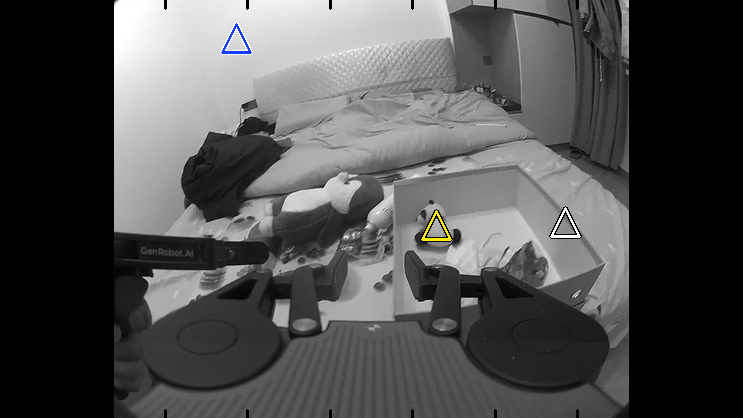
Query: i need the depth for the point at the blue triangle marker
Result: 62.9 inches
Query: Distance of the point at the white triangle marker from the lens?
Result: 12.4 inches
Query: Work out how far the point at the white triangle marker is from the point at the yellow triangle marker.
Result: 10.3 inches
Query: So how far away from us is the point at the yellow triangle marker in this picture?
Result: 18.9 inches
